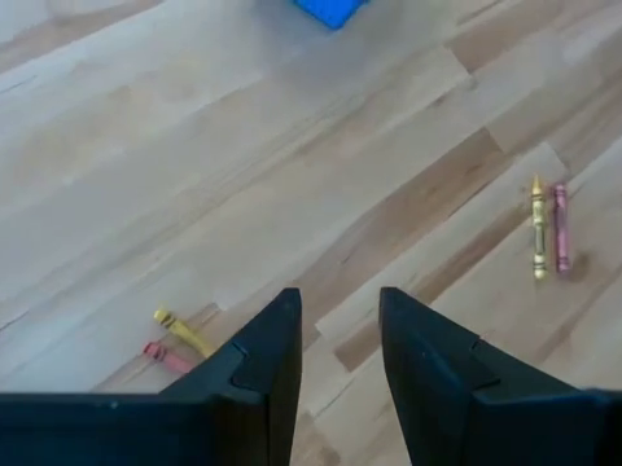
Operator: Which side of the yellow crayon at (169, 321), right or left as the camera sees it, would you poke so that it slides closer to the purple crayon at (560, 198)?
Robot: left
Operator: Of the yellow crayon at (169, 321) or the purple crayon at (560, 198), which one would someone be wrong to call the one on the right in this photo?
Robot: the yellow crayon
